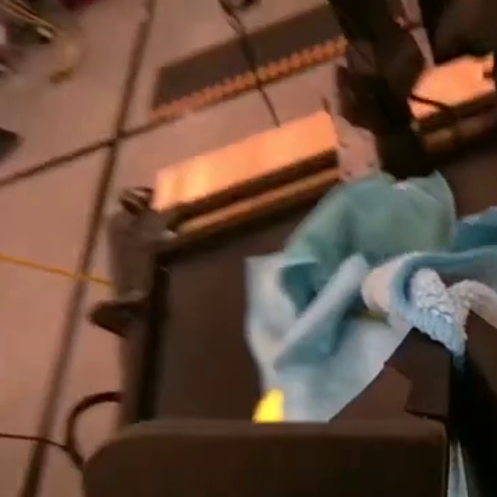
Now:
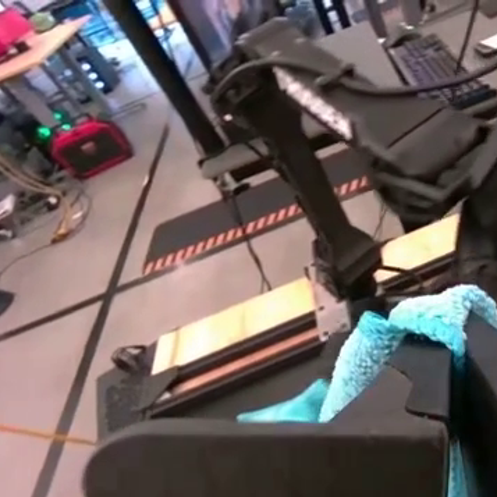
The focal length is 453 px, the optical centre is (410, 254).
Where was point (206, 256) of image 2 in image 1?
[216, 104]
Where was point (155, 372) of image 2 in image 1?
[160, 210]
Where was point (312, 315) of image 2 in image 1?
[332, 153]
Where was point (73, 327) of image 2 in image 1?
[84, 172]
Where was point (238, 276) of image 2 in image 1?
[251, 125]
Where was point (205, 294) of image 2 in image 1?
[216, 144]
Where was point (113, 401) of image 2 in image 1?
[123, 243]
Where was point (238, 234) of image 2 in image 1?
[250, 81]
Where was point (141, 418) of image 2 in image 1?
[147, 257]
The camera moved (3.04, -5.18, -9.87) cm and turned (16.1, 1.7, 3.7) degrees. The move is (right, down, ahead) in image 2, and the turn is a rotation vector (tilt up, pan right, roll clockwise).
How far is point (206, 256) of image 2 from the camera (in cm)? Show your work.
In image 1: (216, 104)
Lens distortion: small
Without the rotation = (216, 104) rotated by (-16.1, -1.7, -3.7) degrees = (204, 248)
Disparity in y = 248 - 256 = -8 px, too small to triangulate
Depth by eye ≈ 240.4 cm
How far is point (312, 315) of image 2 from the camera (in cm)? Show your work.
In image 1: (332, 153)
Lens distortion: small
Without the rotation = (332, 153) rotated by (-16.1, -1.7, -3.7) degrees = (318, 287)
Disparity in y = 287 - 315 = -28 px
Pixels from centre = 287 - 254 = 33 px
Depth = (focal length × move down - pixels from centre × move ahead) / disparity = (453 × (-5.18) - 33 × (-9.87)) / (-28) = (-2346.54 - (-325.71)) / (-28) = -2020.83 / (-28) = 72.2 cm
